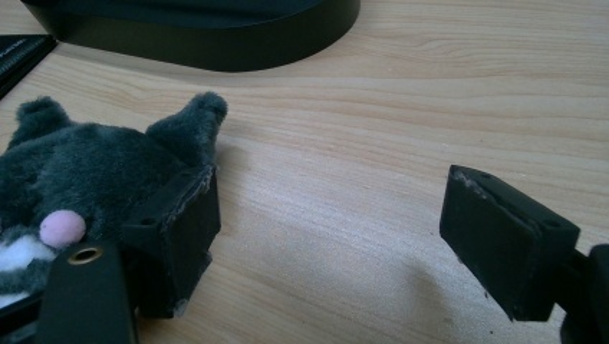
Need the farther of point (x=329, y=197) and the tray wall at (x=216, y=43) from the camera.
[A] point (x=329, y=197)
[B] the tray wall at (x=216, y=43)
[B] the tray wall at (x=216, y=43)
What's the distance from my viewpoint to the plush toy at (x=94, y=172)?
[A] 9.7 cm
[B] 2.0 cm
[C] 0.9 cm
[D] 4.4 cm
[A] 9.7 cm
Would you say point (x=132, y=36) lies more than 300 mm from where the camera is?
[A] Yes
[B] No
[B] No
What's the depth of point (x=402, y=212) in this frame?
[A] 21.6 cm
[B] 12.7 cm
[B] 12.7 cm
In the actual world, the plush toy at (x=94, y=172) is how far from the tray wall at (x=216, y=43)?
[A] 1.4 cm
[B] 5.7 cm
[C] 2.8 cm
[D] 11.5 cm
[D] 11.5 cm
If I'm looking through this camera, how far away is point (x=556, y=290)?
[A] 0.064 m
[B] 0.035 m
[A] 0.064 m
